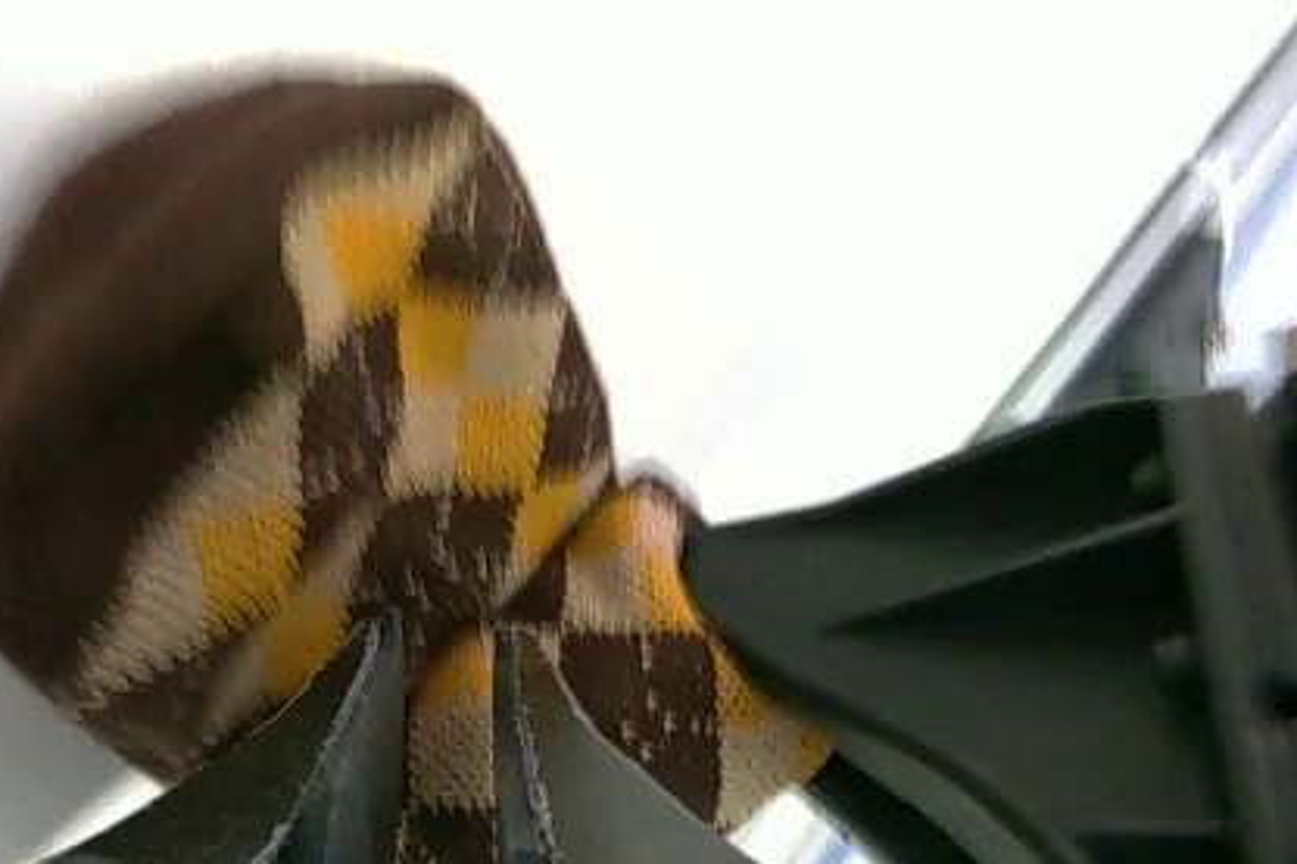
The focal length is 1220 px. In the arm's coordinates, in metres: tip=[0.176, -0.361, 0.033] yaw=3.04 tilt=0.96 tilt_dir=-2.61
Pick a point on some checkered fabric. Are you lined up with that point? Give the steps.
Checkered fabric: pixel (400, 447)
Going straight down, the gripper lands at: (315, 589)
Error right in the picture ≈ 0.003 m
Error up in the picture ≈ 0.022 m
Picture right, in the arm's axes = (cos(yaw), sin(yaw)) = (cos(3.04), sin(3.04)) = (-0.995, 0.101)
Picture up, in the arm's axes = (-sin(yaw), cos(yaw)) = (-0.101, -0.995)
Move = error right × picture right + error up × picture up = 0.003 × (-0.995, 0.101) + 0.022 × (-0.101, -0.995) = (-0.005, -0.022) m
New position = tip + move = (0.176, -0.361) + (-0.005, -0.022) = (0.171, -0.383) m
Length of the move = √((-0.005)² + (-0.022)²) = 0.023 m
Lined up (within 0.02 m)? 0.023 ≥ 0.02, so no
